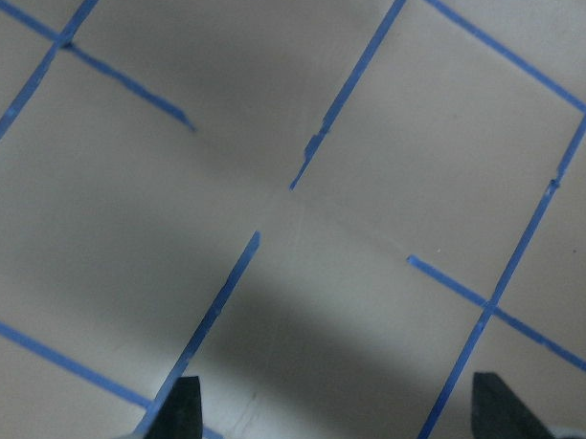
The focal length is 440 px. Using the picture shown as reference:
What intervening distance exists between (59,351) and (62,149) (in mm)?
176

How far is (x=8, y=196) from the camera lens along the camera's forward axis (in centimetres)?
38.4

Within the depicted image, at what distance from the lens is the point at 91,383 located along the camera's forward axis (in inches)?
15.29

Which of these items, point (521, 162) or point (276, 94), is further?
point (521, 162)

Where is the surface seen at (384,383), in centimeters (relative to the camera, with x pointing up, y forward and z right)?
(-15.9, 42.9, 8.9)

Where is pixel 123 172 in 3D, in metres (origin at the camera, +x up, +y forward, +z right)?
(0.042, 0.400, -0.152)

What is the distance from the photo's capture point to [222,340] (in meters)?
0.407

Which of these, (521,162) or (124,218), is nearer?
(124,218)

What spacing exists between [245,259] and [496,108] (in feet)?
0.996

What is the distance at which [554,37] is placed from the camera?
1.573 feet

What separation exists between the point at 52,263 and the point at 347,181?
0.906 feet

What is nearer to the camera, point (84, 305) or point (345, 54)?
point (84, 305)

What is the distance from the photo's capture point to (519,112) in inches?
18.40

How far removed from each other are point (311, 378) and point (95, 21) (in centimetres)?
38.3

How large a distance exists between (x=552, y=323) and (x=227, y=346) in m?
0.337

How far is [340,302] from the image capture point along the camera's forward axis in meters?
0.426

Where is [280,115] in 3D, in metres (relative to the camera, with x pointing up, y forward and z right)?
(0.100, 0.426, -0.012)

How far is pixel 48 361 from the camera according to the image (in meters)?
0.384

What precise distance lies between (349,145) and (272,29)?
13.4 centimetres

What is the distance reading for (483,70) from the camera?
0.463 metres

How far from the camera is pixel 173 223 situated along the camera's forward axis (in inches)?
15.95
